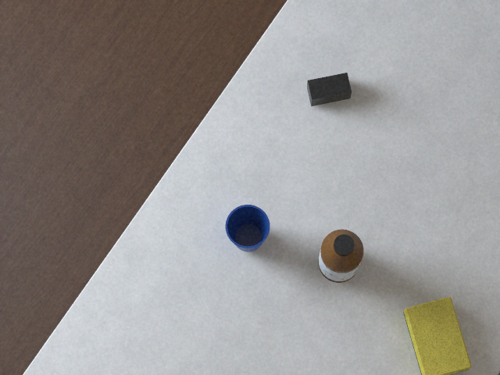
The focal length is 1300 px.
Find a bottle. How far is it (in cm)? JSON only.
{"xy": [341, 255], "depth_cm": 188.5}
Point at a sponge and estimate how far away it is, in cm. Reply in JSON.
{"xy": [437, 337], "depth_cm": 196.1}
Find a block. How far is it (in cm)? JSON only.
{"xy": [329, 89], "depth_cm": 205.0}
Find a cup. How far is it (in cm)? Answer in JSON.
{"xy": [248, 227], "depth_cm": 203.3}
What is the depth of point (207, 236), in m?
2.034
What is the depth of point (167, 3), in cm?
281.9
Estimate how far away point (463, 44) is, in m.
2.102
